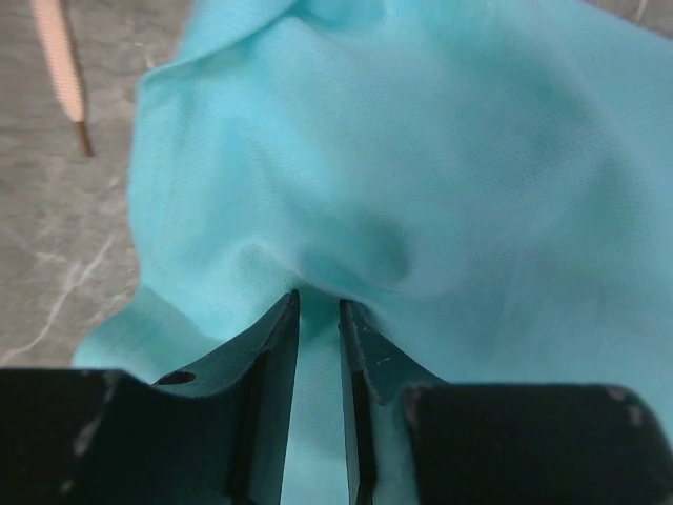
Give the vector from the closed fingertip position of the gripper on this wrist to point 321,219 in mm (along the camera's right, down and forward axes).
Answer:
(1, -30, -5)

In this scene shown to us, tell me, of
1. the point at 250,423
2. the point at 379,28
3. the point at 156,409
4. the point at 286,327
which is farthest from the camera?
the point at 379,28

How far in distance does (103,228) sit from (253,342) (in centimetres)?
11.3

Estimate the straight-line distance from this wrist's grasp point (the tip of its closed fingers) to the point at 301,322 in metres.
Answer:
0.01

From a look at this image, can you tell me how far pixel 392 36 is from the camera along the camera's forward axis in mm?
131

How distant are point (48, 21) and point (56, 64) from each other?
0.01 meters

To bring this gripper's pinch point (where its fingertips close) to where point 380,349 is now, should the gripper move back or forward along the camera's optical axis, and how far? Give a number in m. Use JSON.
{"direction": "back", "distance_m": 0.056}

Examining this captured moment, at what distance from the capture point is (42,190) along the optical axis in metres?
0.17

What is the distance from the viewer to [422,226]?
0.14 meters

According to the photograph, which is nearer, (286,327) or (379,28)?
(286,327)

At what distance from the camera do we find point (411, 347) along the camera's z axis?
15.7cm

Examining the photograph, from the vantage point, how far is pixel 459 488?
1.14 inches

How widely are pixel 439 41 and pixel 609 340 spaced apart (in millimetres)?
122

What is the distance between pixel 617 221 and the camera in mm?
136

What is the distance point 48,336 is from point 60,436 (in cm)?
20.1

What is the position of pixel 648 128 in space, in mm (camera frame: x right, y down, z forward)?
(99, -40, 129)

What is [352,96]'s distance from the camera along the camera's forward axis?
0.436 ft

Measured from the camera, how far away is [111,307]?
185 mm

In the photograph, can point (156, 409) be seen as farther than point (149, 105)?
No

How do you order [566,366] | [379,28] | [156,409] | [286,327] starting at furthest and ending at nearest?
[566,366] > [379,28] > [286,327] > [156,409]

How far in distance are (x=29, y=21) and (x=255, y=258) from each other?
118 mm

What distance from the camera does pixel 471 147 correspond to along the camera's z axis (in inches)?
5.36

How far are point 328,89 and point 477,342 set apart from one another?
105mm

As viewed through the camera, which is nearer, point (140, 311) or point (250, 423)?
point (250, 423)

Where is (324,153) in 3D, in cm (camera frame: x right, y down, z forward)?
(-0.4, -3.4, 13.9)

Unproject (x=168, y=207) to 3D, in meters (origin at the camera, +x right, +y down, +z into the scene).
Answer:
(-0.061, -0.017, 0.152)

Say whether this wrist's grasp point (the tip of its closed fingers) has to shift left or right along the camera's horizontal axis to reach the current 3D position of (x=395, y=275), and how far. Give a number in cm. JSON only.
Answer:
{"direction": "right", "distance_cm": 2.8}
